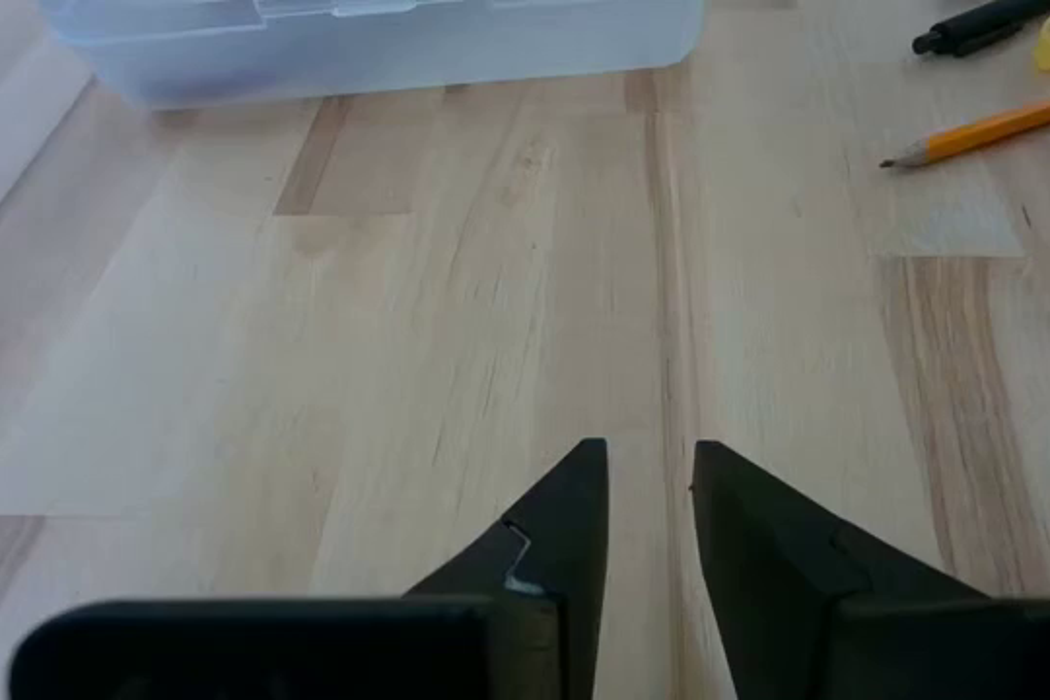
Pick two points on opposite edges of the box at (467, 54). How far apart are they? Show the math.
True size ≈ 20.3 cm
Edges: (78, 54), (687, 54)
Size in pixels = 687 − 78 = 609 px
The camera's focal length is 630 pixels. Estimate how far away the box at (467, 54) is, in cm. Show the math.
Distance from the camera = focal length × true size / size in pixels = 630 × 20.3 / 609 = 21.0 cm
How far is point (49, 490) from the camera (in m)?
0.150
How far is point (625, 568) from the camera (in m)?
0.135
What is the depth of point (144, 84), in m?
0.216
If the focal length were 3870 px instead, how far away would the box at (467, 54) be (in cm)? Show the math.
Distance from the camera = focal length × true size / size in pixels = 3870 × 20.3 / 609 = 129.0 cm
